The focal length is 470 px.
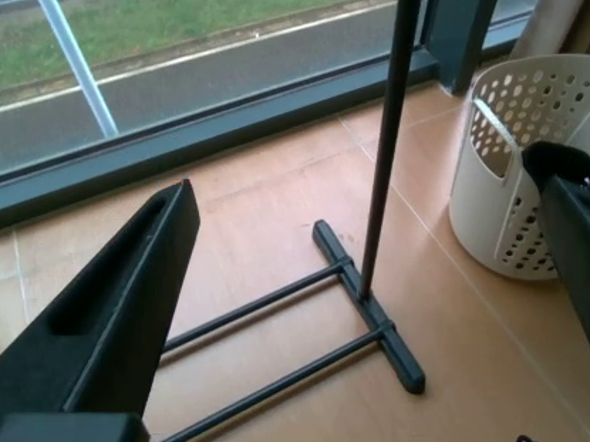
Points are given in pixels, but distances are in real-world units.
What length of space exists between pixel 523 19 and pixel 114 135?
3.984 ft

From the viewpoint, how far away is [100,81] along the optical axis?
101.2cm

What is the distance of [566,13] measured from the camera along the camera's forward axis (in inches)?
41.29

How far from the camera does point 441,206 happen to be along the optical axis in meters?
1.06

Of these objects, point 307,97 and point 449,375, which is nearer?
point 449,375

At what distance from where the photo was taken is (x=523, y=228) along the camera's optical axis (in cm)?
77.6

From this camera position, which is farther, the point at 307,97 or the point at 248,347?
the point at 307,97

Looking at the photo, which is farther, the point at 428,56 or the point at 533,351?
the point at 428,56

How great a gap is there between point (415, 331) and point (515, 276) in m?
0.24

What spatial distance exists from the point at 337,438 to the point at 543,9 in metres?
1.10

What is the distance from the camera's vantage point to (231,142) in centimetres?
116.1

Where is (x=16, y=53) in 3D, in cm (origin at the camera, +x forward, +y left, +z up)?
(90.6, 52.1, 31.6)

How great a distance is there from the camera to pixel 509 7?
131.0cm

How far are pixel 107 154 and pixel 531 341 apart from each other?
39.46 inches

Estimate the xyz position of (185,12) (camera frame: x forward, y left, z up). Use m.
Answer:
(0.978, 0.227, 0.437)

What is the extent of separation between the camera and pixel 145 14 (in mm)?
952

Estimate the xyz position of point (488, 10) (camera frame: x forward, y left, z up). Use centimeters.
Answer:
(110.7, -48.4, 52.9)

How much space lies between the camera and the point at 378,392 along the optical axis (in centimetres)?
81.7

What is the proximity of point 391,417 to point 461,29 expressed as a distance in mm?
958

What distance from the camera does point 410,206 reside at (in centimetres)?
106.5

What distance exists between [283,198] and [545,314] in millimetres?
616
